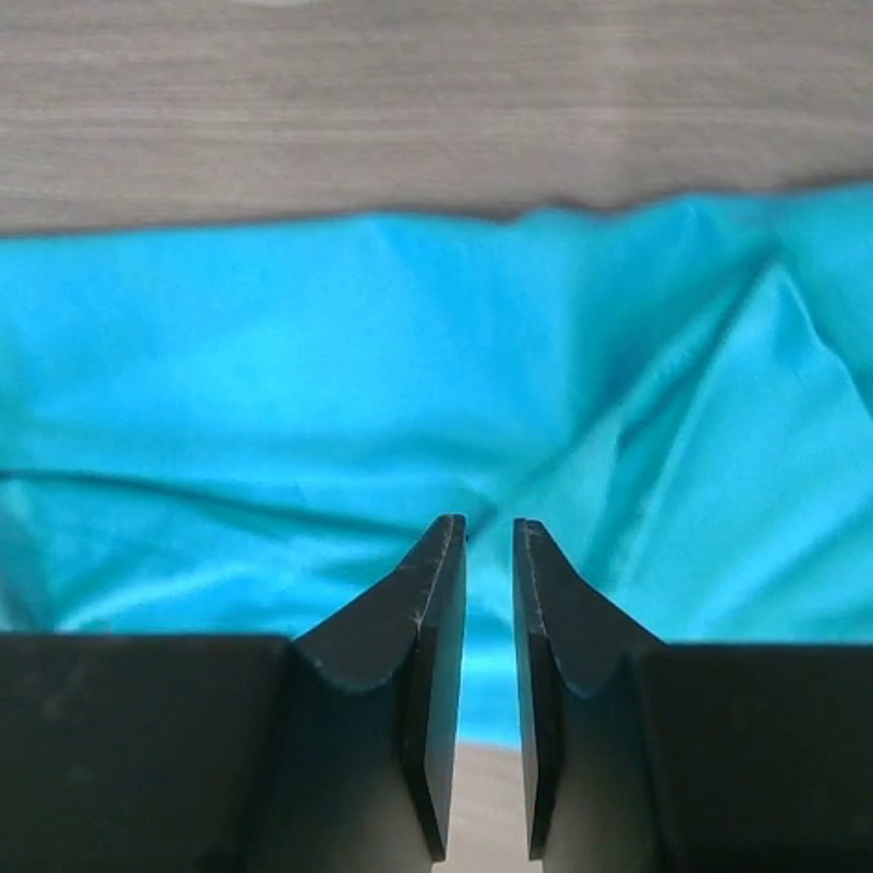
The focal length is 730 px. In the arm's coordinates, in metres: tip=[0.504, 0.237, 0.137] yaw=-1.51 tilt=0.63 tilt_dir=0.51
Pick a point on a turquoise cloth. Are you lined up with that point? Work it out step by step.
Turquoise cloth: at (790, 417)
Where the gripper would land if it went straight down: (590, 401)
Gap right in the picture ≈ 0.065 m
Gap up in the picture ≈ 0.001 m
Picture right, in the arm's axes = (cos(yaw), sin(yaw)) = (cos(-1.51), sin(-1.51)) = (0.061, -0.998)
Picture up, in the arm's axes = (-sin(yaw), cos(yaw)) = (0.998, 0.061)
Move = gap right × picture right + gap up × picture up = 0.065 × (0.061, -0.998) + 0.001 × (0.998, 0.061) = (0.005, -0.065) m
New position = tip + move = (0.504, 0.237) + (0.005, -0.065) = (0.509, 0.172) m
Distance to move = √(0.005² + (-0.065)²) = 0.065 m
Lined up (within 0.02 m)? 0.065 ≥ 0.02, so no
